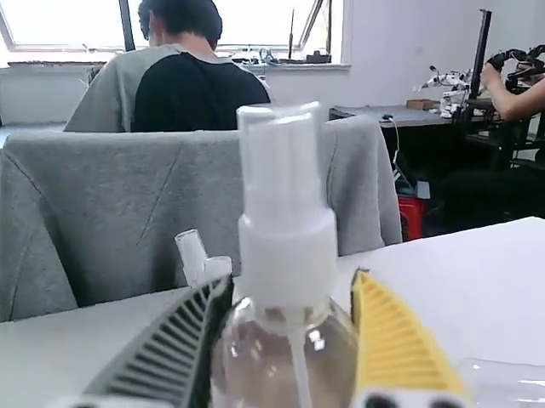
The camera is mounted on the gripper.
<question>Distance from the point at (450, 26) to the point at (412, 286), in cm? Say it as you would aloud.</question>
<answer>three hundred six centimetres</answer>
<question>What's the distance to the point at (68, 227) from the camera position, in cm? Say it as you would aloud.</question>
<answer>forty-four centimetres</answer>
<question>Of the two, the point at (318, 76) and the point at (49, 374), which one is farther back?</question>
<answer>the point at (318, 76)</answer>
<question>Tell me if the point at (30, 55) is nearer to the camera than 150 centimetres.</question>
<answer>no</answer>
